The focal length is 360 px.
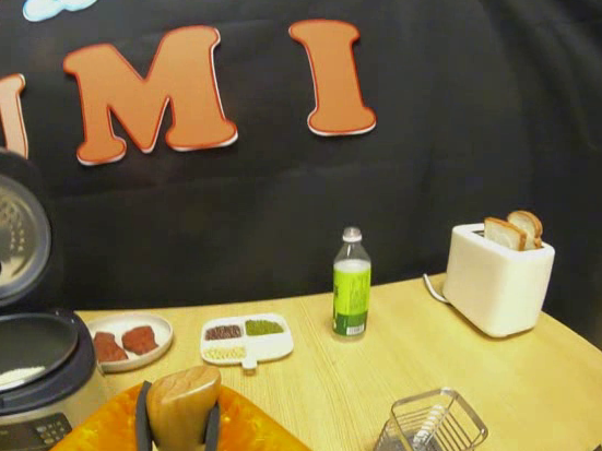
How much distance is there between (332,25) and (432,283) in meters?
0.70

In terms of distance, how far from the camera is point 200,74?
66.2 centimetres

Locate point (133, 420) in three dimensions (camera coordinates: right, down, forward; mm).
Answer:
(-51, 78, 93)

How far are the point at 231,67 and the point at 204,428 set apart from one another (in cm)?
74.5

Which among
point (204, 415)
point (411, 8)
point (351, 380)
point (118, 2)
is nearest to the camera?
point (204, 415)

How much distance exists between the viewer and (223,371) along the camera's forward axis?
48.8 cm

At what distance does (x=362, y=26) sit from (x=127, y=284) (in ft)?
2.98

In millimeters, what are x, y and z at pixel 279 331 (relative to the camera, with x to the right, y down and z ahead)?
(-30, 213, 603)

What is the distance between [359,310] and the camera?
567 mm

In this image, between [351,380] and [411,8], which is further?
[411,8]

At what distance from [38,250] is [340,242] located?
626 mm

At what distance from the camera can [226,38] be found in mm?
656

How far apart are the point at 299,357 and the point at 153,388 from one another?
45.7 cm

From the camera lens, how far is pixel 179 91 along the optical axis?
26.07 inches

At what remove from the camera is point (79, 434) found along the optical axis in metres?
0.08

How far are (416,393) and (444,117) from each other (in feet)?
2.27

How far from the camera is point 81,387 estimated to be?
0.737 feet

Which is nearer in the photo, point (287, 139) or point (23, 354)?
point (23, 354)

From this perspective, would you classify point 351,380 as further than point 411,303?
No

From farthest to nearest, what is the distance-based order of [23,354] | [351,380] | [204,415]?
[351,380]
[23,354]
[204,415]

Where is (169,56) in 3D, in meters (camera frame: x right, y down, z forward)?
(-0.252, -0.422, 0.639)

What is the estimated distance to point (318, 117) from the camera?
2.422 ft

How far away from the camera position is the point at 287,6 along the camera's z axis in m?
0.67
